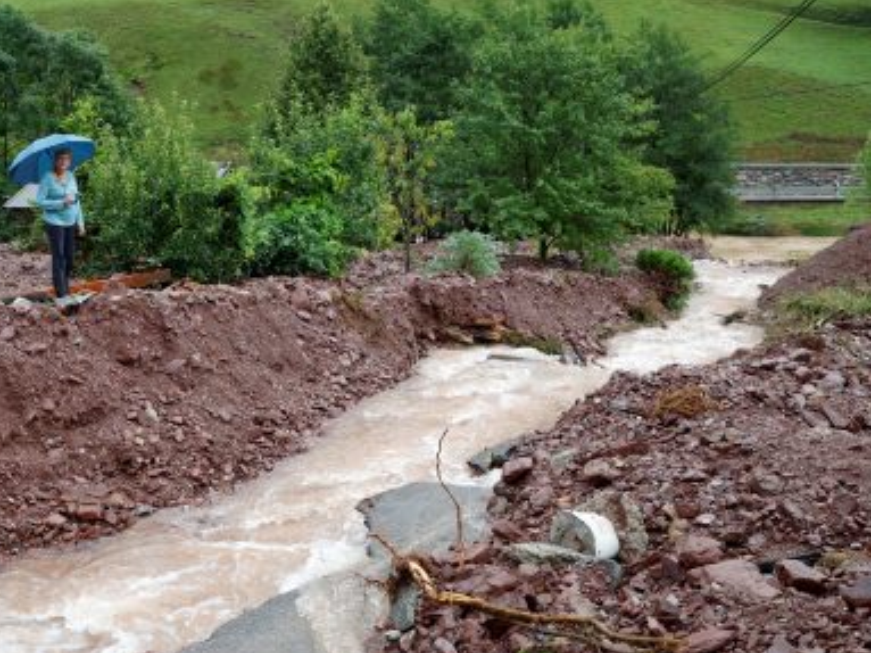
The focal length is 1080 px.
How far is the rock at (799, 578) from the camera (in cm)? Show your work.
Opposite edges: (776, 565), (828, 586)
True span ≈ 36.9 cm
Span in pixels = √((828 - 776)² + (586 - 565)²) = 56 px
Depth = focal length × true span / span in pixels = 1080 × 36.9 / 56 = 711.6 cm
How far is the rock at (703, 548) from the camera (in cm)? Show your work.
Opposite edges: (675, 549), (723, 549)
True span ≈ 34.1 cm
Span in pixels = 723 - 675 = 48 px
Depth = focal length × true span / span in pixels = 1080 × 34.1 / 48 = 767.2 cm
